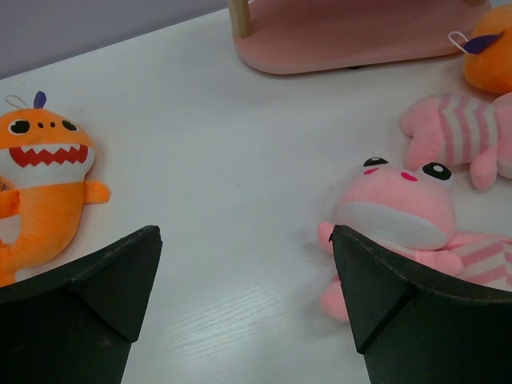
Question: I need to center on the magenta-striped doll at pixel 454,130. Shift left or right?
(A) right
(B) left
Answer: A

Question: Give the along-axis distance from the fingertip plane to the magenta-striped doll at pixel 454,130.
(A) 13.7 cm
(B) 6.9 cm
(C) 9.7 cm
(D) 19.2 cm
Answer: D

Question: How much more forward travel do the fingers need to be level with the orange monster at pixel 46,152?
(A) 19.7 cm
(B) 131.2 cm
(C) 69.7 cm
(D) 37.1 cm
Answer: A

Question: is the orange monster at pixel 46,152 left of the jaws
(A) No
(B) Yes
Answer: B

